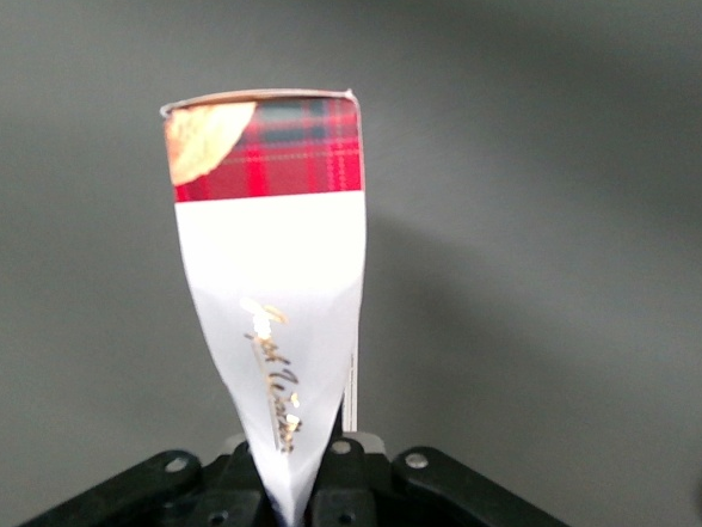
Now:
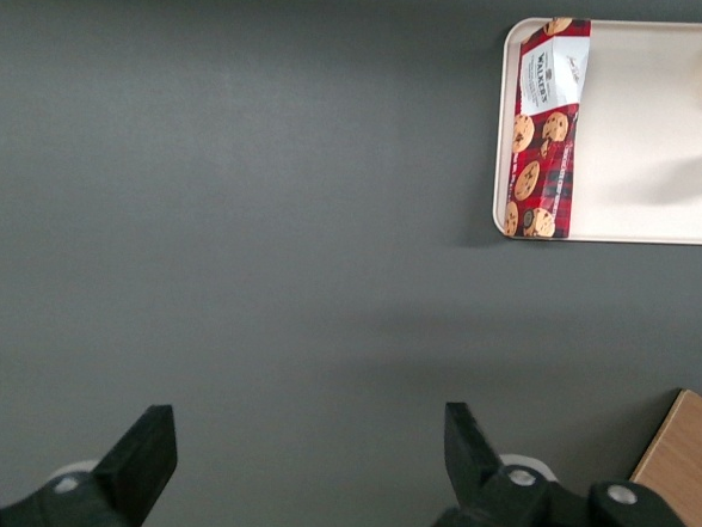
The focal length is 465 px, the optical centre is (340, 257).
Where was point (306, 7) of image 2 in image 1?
[539, 66]
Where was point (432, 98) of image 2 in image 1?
[691, 279]
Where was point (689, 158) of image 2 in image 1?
out of view
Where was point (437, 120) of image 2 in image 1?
[685, 315]
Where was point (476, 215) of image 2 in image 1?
[689, 486]
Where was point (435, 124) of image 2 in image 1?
[677, 321]
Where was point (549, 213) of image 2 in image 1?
out of view
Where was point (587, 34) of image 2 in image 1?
out of view
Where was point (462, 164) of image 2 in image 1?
[698, 399]
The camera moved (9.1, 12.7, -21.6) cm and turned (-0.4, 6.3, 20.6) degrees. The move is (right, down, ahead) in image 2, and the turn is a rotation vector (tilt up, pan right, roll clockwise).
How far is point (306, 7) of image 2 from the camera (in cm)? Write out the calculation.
Match in image 1: (539, 66)
Lens distortion: small
Corrected for the turn = (539, 66) rotated by (0.4, -6.3, -20.6) degrees = (406, 21)
Shift in x = 406 - 306 = 100 px
Pixels from centre = 406 - 340 = 66 px
Depth = (focal length · move right - pixels from centre · move ahead) / shift = (465 · 9.1 - 66 · (-21.6)) / 100 = (4231.5 - (-1425.6)) / 100 = 5657.1 / 100 = 56.6 cm
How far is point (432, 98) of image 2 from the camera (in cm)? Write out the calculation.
Match in image 1: (691, 279)
Lens distortion: small
Corrected for the turn = (691, 279) rotated by (0.4, -6.3, -20.6) degrees = (604, 167)
Shift in x = 604 - 432 = 172 px
Pixels from centre = 604 - 340 = 264 px
Depth = (focal length · move right - pixels from centre · move ahead) / shift = (465 · 9.1 - 264 · (-21.6)) / 172 = (4231.5 - (-5702.4)) / 172 = 9933.9 / 172 = 57.8 cm
